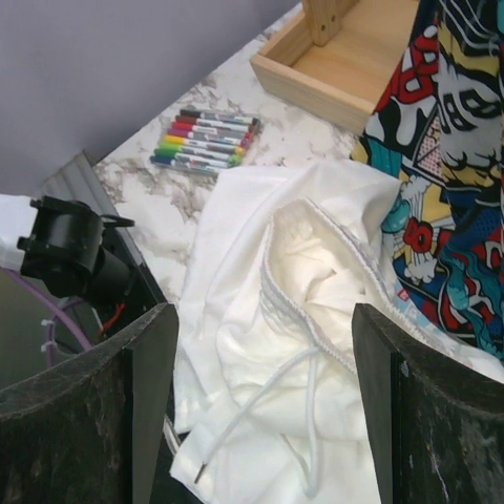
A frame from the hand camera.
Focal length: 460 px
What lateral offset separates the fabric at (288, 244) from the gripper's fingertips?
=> Right: 0.011 m
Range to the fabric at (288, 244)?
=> 0.440 m
